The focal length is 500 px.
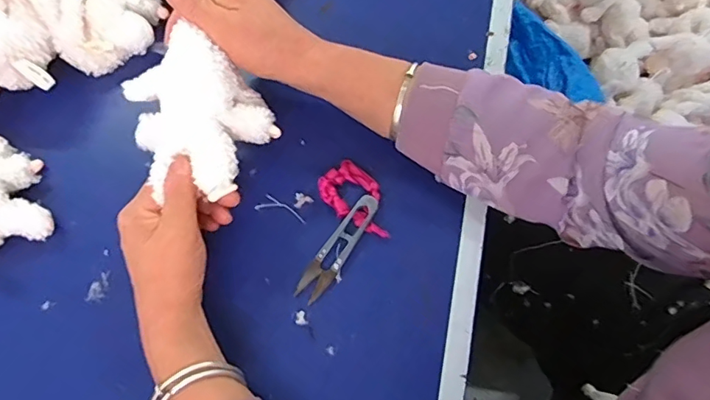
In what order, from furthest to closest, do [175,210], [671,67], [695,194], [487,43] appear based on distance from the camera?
[671,67] > [487,43] > [175,210] > [695,194]

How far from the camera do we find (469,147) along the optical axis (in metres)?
0.390

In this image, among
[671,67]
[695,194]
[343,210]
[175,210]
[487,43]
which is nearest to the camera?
[695,194]

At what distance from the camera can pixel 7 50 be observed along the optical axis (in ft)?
1.445

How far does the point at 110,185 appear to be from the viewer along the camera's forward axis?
46.4 centimetres

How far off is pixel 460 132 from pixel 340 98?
0.334ft

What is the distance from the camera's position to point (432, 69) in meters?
0.410

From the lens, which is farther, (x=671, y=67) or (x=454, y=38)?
(x=671, y=67)

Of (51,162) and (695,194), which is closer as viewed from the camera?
(695,194)

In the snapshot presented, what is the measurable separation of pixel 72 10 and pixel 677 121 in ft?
2.928

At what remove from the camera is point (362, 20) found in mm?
516

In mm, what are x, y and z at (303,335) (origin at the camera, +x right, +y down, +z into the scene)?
(-42, 110, 409)

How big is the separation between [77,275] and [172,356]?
144 millimetres

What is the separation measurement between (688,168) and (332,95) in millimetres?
254

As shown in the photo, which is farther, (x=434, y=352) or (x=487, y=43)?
(x=487, y=43)

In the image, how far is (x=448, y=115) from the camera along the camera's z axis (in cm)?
39.1

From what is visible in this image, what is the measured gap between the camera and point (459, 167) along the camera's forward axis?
0.399 meters

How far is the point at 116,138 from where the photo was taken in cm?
47.4

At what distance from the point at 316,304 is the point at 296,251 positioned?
0.162 ft

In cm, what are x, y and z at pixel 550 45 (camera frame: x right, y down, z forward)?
(28.3, -22.4, 73.0)

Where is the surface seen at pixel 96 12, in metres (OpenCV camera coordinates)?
(-0.244, -0.176, 0.475)

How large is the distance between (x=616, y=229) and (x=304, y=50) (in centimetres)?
26.3

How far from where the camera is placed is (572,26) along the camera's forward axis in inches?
36.12
